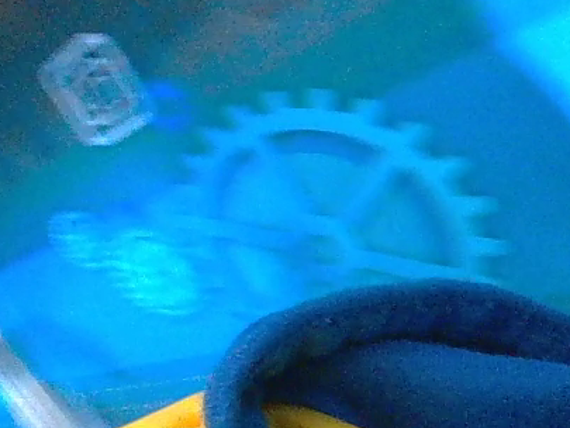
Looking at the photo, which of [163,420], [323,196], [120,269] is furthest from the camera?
[120,269]

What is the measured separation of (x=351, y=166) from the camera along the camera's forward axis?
43.5 centimetres

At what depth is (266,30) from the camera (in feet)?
1.329

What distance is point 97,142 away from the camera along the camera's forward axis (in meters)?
0.534

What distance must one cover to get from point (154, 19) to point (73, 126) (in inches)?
6.30

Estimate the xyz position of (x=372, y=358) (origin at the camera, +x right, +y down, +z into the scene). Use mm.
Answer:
(15, 25, 97)

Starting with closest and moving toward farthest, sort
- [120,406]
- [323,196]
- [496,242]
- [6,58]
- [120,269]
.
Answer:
[496,242]
[323,196]
[6,58]
[120,269]
[120,406]

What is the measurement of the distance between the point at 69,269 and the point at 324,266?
1.126 feet

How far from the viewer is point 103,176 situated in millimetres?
554

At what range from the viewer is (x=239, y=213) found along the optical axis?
50.4cm

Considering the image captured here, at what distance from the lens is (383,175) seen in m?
0.429

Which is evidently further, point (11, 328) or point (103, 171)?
point (11, 328)

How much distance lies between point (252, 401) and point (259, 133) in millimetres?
384

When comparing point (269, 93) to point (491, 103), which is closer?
point (491, 103)

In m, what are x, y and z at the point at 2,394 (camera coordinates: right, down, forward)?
(-0.446, 0.286, 0.825)

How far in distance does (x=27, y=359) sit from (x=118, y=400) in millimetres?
179

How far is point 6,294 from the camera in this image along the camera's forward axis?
29.70 inches

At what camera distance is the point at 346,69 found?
39.7 centimetres

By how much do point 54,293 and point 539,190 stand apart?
0.580 m

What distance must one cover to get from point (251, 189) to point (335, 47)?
150 mm

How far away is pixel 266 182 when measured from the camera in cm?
47.5

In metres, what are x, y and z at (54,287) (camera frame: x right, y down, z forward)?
(-0.302, 0.097, 0.694)

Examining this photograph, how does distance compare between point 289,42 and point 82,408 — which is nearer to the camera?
point 289,42
